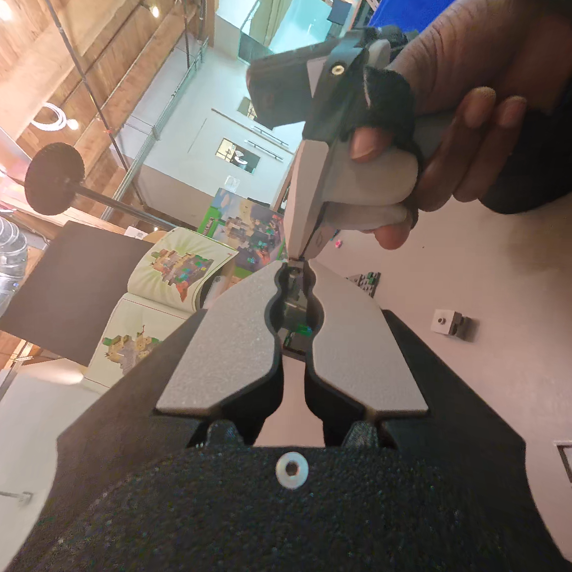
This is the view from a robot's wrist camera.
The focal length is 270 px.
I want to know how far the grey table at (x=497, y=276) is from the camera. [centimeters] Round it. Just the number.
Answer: 17
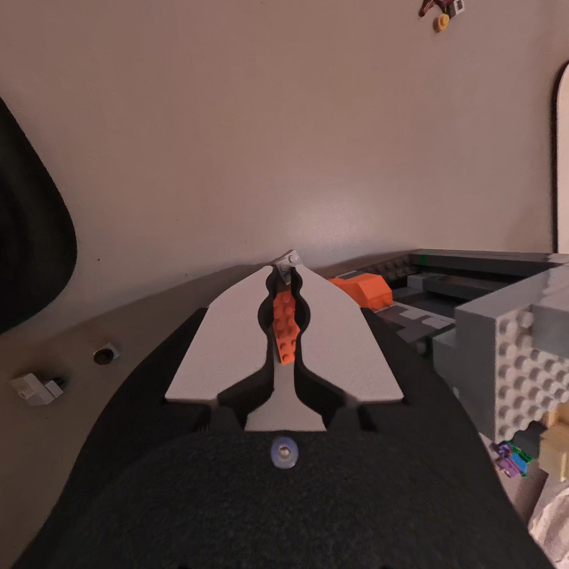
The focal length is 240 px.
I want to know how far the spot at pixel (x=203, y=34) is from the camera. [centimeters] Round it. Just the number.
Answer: 11
